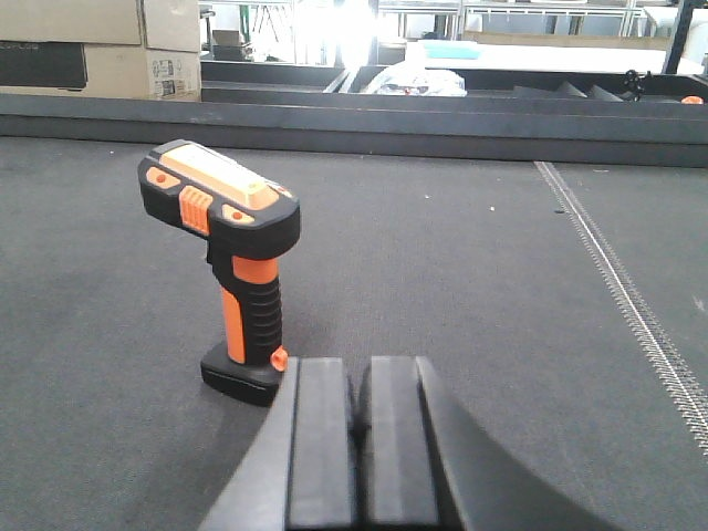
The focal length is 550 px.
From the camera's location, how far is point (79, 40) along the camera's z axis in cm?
92.5

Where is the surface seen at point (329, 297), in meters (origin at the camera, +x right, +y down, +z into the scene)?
(-0.027, 0.052, 0.553)

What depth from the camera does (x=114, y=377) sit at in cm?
44.3

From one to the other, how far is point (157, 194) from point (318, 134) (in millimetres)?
618

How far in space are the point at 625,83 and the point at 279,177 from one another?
139.1cm

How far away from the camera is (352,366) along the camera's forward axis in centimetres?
45.8

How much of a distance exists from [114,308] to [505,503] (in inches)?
20.72

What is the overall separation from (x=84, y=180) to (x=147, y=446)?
1.841ft

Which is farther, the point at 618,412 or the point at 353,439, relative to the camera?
the point at 618,412

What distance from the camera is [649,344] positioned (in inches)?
19.45

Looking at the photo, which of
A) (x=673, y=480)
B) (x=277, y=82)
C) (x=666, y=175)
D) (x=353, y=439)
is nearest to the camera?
(x=353, y=439)

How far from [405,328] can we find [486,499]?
17.34 inches

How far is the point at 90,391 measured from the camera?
43.0 cm

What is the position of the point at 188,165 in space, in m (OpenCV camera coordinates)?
(-0.111, -0.054, 0.364)

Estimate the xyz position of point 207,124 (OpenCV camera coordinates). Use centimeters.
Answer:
(-25.8, -21.2, 95.3)

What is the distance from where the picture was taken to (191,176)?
358 millimetres

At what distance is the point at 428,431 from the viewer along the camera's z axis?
0.09m

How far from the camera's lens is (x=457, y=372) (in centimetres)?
45.5

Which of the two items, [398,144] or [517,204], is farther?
[398,144]

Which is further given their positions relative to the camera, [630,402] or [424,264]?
[424,264]

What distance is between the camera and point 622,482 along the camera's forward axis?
362 mm

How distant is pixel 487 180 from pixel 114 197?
550 mm

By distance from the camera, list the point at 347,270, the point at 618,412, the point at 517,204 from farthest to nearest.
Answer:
the point at 517,204 > the point at 347,270 > the point at 618,412
